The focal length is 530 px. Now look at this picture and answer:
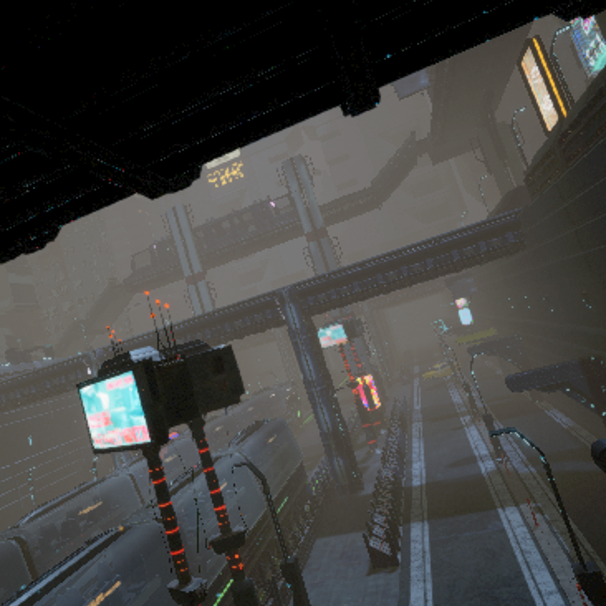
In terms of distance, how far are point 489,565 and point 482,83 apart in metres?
34.1

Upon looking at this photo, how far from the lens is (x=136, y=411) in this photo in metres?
9.38

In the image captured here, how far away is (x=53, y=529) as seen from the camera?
73.1 feet

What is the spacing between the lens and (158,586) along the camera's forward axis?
15.0m

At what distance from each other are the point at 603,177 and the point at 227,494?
17935 mm

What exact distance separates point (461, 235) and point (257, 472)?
58.9 feet

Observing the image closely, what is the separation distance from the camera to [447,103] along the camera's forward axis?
141ft

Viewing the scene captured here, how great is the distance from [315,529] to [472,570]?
329 inches

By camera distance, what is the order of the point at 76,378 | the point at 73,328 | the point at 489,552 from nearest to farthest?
the point at 489,552 → the point at 76,378 → the point at 73,328

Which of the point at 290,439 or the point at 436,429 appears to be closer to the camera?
the point at 290,439

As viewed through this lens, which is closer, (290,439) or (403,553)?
(403,553)

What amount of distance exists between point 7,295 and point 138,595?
65120 millimetres

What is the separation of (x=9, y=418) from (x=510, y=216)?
39.4 meters

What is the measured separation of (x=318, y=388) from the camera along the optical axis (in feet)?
102

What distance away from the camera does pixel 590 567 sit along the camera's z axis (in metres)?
12.9

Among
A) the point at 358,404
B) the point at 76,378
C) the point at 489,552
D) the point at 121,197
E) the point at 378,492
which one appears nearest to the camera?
the point at 121,197

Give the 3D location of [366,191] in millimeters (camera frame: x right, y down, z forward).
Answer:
(5999, -11322, 55042)

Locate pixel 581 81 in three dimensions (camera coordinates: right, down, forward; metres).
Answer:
(26.52, -21.66, 56.51)

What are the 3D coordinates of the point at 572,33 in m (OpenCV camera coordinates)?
(19.38, -19.96, 42.58)

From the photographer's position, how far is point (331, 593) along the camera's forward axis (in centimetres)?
1973

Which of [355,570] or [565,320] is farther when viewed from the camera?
[565,320]

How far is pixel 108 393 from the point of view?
32.7 ft

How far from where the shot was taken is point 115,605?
1375 centimetres
